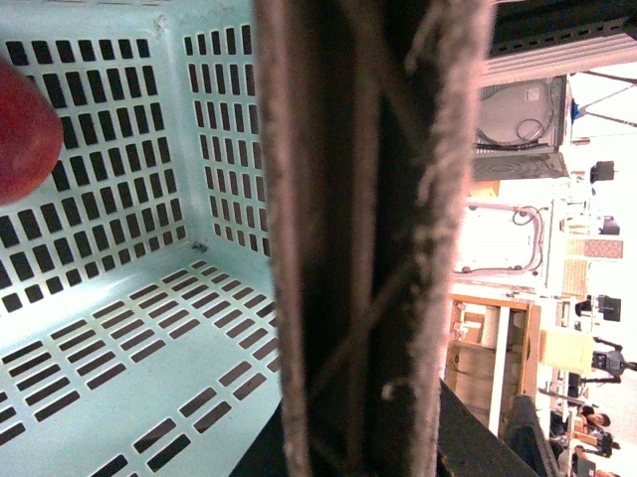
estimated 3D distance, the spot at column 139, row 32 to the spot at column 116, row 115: 6.1 cm
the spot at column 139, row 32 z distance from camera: 27.9 cm
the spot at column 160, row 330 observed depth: 28.9 cm
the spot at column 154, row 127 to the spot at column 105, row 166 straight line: 4.8 cm
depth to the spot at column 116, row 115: 28.6 cm
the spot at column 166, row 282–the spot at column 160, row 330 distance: 5.4 cm
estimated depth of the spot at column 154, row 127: 31.0 cm
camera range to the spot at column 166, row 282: 33.2 cm
